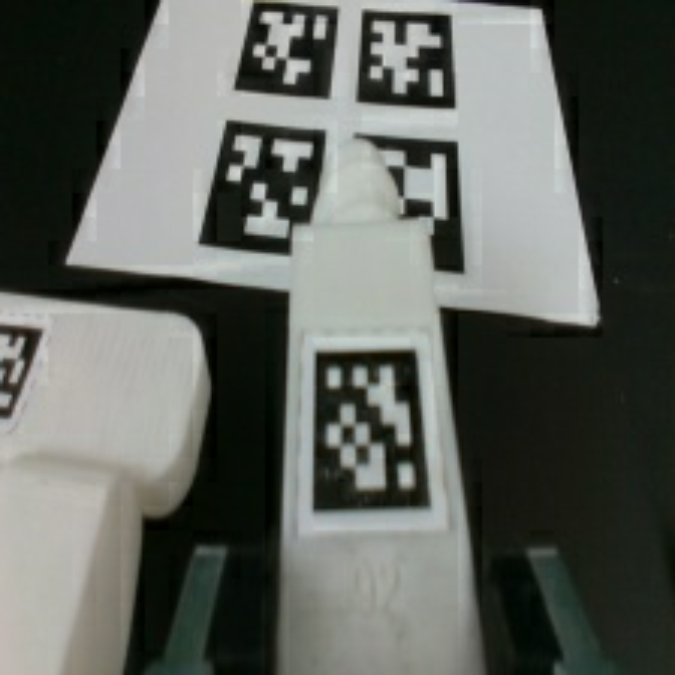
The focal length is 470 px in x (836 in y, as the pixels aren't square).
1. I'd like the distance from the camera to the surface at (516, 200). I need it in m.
0.206 m
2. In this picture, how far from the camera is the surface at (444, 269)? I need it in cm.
19.0 cm
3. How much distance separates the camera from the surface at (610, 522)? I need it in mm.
150 mm
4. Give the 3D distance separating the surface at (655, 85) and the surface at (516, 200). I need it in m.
0.094 m
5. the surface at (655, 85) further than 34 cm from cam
No
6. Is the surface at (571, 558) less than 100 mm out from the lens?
No
